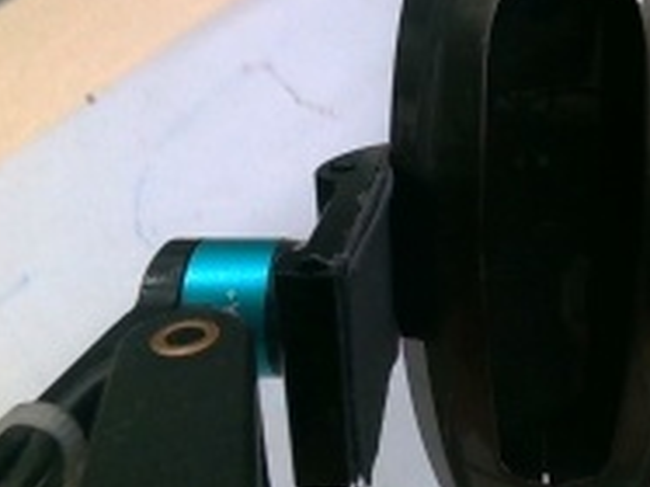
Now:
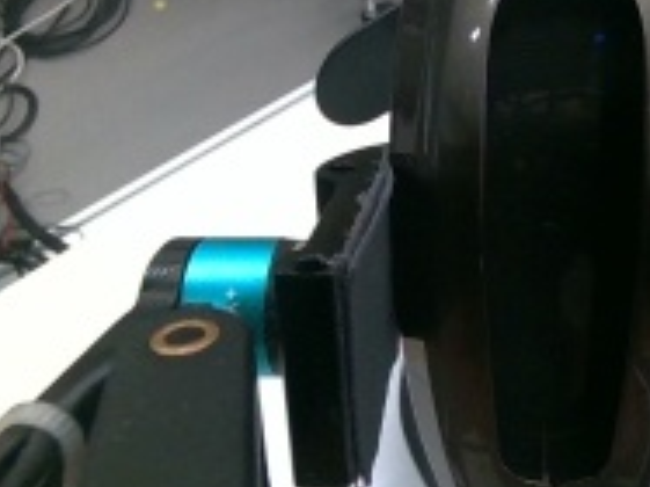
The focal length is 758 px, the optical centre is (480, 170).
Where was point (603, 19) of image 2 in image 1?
moved
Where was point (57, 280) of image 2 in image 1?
out of view
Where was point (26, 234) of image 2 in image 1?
out of view
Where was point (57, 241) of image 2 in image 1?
hidden
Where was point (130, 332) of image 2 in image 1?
on the gripper
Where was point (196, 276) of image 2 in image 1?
on the gripper
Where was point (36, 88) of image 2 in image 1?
out of view
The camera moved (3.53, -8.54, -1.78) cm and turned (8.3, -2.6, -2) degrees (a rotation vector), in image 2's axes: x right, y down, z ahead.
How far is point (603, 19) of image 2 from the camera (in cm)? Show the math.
Same point in image 1: it moved, so can't triangulate
Estimated depth ≈ 7.4 cm
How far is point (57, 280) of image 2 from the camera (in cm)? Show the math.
Same point in image 1: out of view, so can't triangulate
Estimated depth ≈ 35.5 cm
